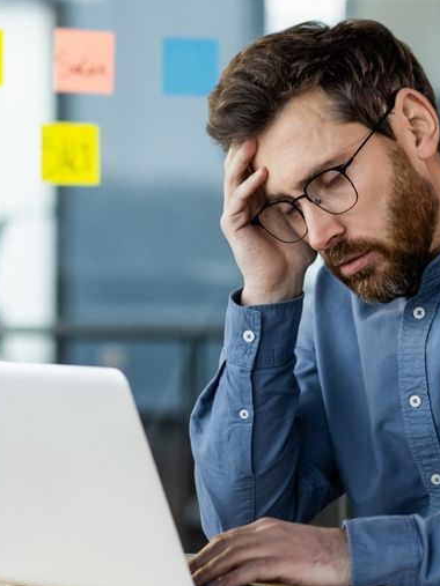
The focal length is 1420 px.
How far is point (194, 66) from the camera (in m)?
3.375
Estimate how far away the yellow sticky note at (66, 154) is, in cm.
342.8
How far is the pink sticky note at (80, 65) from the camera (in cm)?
341.4
